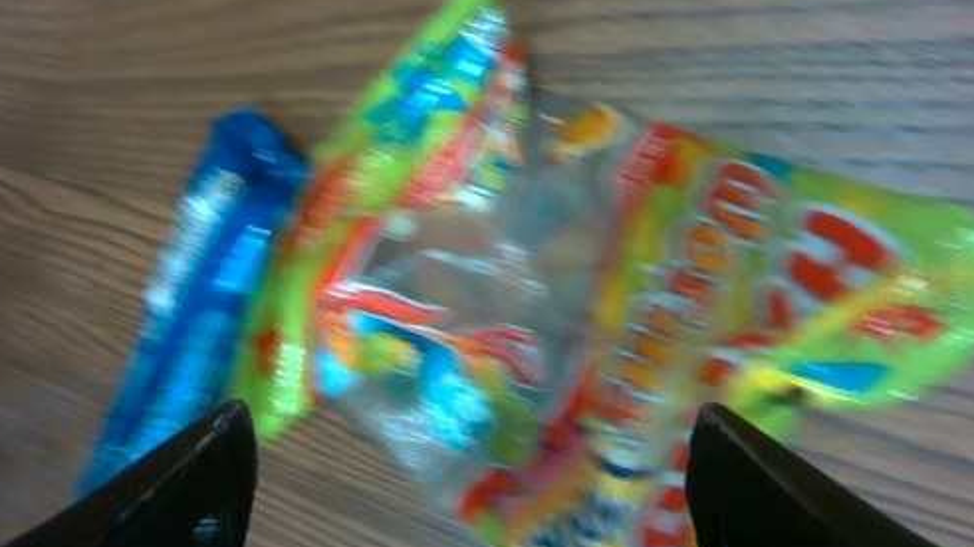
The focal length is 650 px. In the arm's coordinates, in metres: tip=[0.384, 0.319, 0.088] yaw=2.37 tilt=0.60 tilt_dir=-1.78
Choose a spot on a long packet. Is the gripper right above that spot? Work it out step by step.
Long packet: pixel (568, 272)
Spot straight below the gripper: (581, 347)
Gap right in the picture ~ -0.003 m
Gap up in the picture ~ 0.021 m
Picture right, in the arm's axes = (cos(yaw), sin(yaw)) = (cos(2.37), sin(2.37)) = (-0.717, 0.697)
Picture up, in the arm's axes = (-sin(yaw), cos(yaw)) = (-0.697, -0.717)
Move = gap right * picture right + gap up * picture up = -0.003 * (-0.717, 0.697) + 0.021 * (-0.697, -0.717) = (-0.012, -0.017) m
New position = tip + move = (0.384, 0.319) + (-0.012, -0.017) = (0.372, 0.302) m
Distance to move = sqrt((-0.012)**2 + (-0.017)**2) = 0.021 m
Lined up (within 0.02 m)? 0.021 >= 0.02, so no
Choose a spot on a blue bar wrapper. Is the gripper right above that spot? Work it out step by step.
Blue bar wrapper: pixel (250, 173)
Spot straight below the gripper: (581, 347)
Gap right in the picture ~ -0.097 m
Gap up in the picture ~ 0.049 m
Picture right, in the arm's axes = (cos(yaw), sin(yaw)) = (cos(2.37), sin(2.37)) = (-0.717, 0.697)
Picture up, in the arm's axes = (-sin(yaw), cos(yaw)) = (-0.697, -0.717)
Move = gap right * picture right + gap up * picture up = -0.097 * (-0.717, 0.697) + 0.049 * (-0.697, -0.717) = (0.035, -0.103) m
New position = tip + move = (0.384, 0.319) + (0.035, -0.103) = (0.419, 0.216) m
Distance to move = sqrt(0.035**2 + (-0.103)**2) = 0.109 m
Lined up (within 0.02 m)? 0.109 >= 0.02, so no
